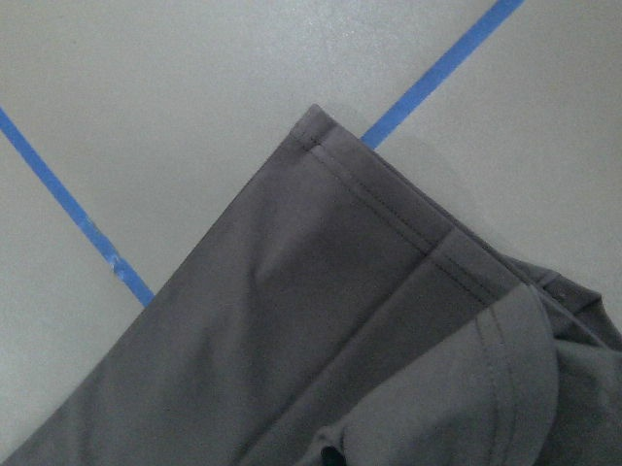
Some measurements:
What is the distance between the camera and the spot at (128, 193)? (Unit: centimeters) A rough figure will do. Approximately 28 cm.
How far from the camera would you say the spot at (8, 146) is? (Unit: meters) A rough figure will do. Maybe 0.30 m.
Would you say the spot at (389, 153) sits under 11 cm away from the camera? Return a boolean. False
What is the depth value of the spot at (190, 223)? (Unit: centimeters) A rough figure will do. 27 cm from the camera.
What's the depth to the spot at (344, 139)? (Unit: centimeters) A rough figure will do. 25 cm.
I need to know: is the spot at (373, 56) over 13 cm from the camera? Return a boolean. True
